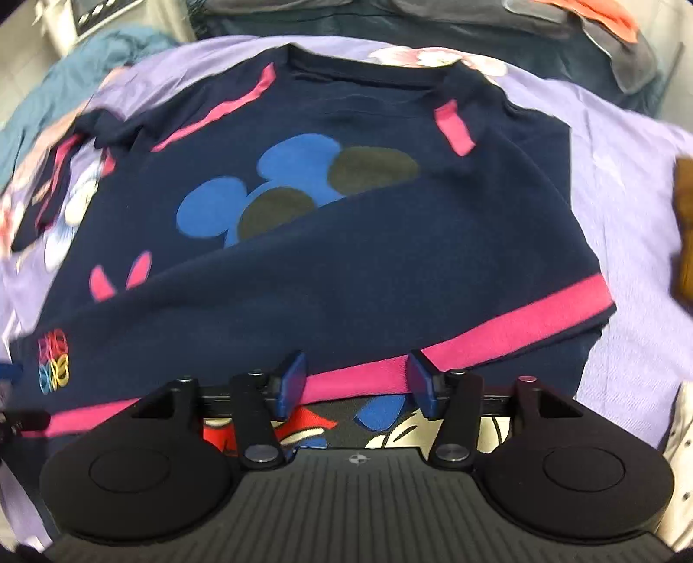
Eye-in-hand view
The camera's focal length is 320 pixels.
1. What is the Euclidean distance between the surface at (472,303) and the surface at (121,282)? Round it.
22 cm
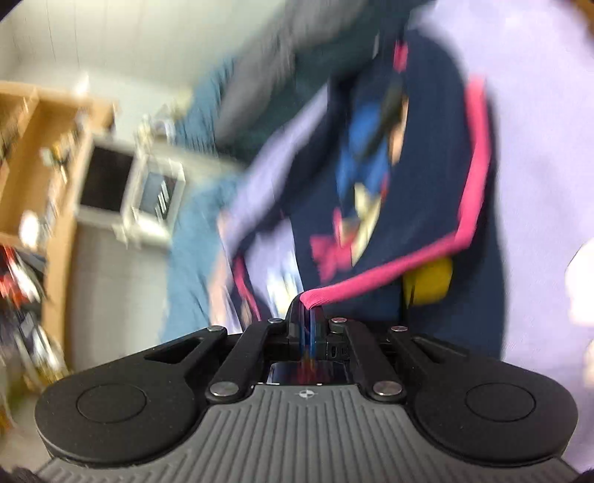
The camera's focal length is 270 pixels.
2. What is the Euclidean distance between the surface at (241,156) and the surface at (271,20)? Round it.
74 cm
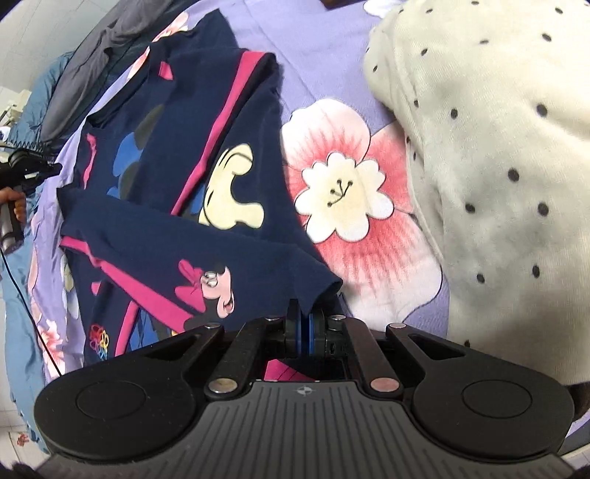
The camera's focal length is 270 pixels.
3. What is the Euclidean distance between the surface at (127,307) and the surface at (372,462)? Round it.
28 cm
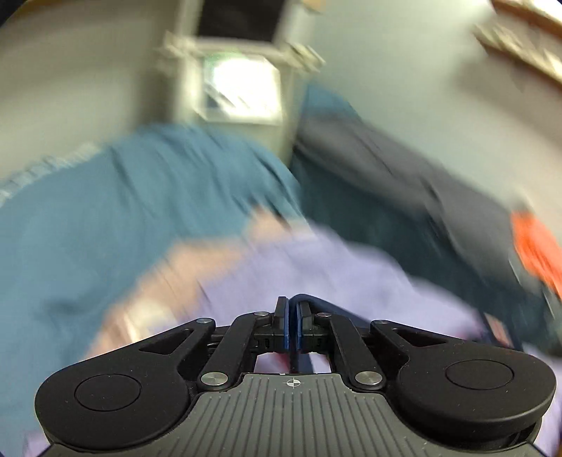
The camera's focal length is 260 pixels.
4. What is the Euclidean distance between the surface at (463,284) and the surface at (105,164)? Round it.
104 cm
